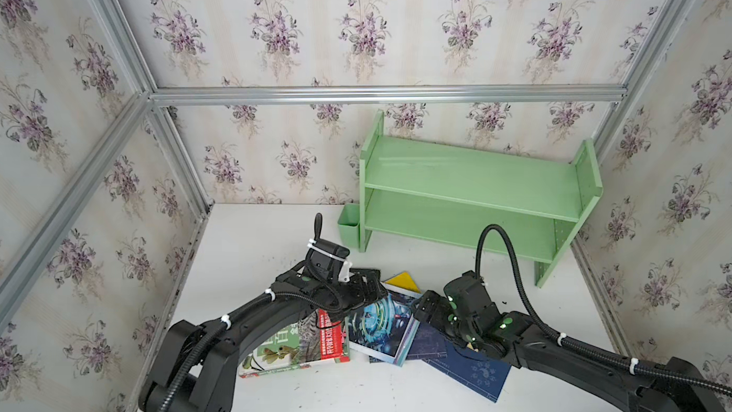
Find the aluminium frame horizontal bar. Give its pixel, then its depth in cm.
(310, 95), 101.1 cm
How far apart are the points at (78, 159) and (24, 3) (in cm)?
26.4
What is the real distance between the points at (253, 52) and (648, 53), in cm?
94.6
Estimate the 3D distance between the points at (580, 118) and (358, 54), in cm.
63.4
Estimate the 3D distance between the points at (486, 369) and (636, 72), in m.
0.809
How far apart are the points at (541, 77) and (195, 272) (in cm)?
107.7
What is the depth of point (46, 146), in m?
0.684
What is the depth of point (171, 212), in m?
1.099
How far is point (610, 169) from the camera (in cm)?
108.3
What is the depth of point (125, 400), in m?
0.876
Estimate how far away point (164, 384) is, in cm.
45.8
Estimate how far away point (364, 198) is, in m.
0.940
